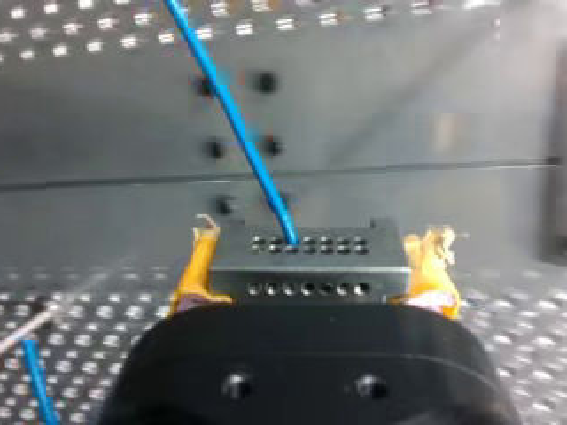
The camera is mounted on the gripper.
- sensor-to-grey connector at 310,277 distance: 109 millimetres
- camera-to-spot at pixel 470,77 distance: 241 millimetres
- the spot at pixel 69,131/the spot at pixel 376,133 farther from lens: the spot at pixel 69,131
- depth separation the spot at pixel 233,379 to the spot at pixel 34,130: 230 millimetres
